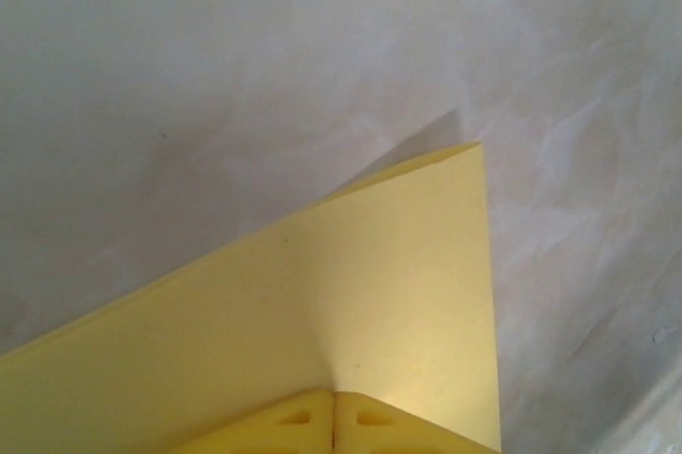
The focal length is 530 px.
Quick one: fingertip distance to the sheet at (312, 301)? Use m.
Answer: 0.024 m
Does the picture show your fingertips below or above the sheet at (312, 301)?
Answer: below
